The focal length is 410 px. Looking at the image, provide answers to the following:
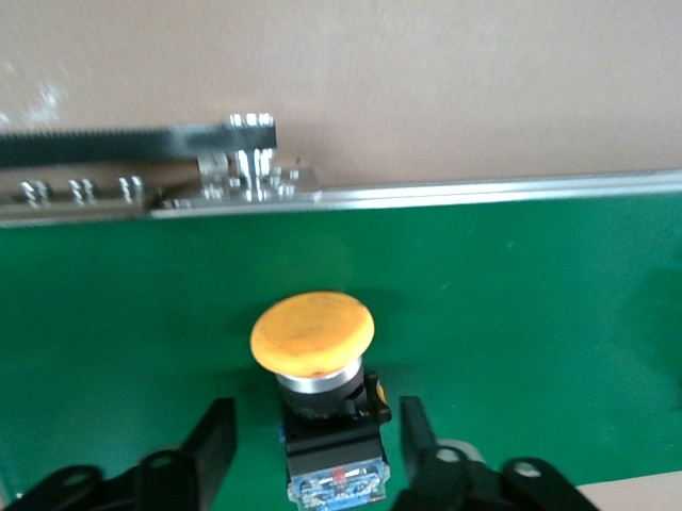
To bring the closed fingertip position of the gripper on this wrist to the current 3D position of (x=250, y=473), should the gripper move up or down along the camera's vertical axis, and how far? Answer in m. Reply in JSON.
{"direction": "down", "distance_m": 0.025}

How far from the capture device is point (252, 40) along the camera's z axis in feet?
0.576

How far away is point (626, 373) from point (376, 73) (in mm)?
174

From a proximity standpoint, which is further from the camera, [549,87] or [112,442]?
[549,87]

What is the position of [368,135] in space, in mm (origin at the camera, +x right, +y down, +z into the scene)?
(11, -60, 198)

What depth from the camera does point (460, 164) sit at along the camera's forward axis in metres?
0.210

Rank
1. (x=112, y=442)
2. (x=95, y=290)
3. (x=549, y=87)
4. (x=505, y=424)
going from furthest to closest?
(x=549, y=87)
(x=505, y=424)
(x=112, y=442)
(x=95, y=290)

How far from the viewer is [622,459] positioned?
0.654ft

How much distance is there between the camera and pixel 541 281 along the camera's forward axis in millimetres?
156

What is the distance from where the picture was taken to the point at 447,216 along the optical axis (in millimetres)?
141

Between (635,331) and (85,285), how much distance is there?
8.35 inches

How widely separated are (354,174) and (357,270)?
0.075 metres

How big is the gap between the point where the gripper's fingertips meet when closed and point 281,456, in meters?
0.023

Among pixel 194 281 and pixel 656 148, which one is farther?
pixel 656 148

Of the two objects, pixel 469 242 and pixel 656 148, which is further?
pixel 656 148

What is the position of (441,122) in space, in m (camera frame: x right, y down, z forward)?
(0.047, -0.067, 0.201)

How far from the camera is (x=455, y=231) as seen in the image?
0.472 feet

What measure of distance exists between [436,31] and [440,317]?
0.129 metres

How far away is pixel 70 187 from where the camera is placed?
0.133 m

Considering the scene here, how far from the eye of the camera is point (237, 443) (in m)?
0.160

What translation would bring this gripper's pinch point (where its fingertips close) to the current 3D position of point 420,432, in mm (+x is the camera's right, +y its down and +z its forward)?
(34, -9, -37)

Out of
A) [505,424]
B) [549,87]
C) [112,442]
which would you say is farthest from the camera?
[549,87]

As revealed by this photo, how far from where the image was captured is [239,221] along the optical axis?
0.133 metres

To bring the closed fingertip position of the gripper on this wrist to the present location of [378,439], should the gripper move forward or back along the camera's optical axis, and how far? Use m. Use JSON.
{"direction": "back", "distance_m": 0.024}

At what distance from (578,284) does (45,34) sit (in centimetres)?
23.3

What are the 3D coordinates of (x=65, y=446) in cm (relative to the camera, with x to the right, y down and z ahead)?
(-10.6, 7.1, 15.6)
